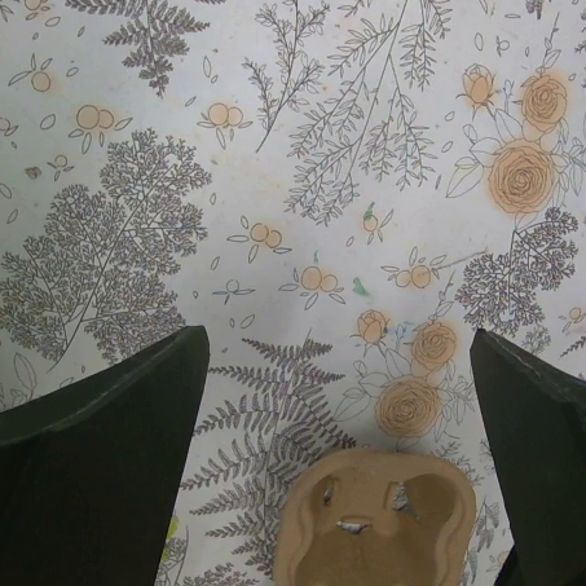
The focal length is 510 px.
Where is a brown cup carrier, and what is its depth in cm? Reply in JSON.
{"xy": [375, 518], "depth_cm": 31.3}
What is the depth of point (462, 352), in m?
0.299
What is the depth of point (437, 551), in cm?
27.9
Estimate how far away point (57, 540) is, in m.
0.074
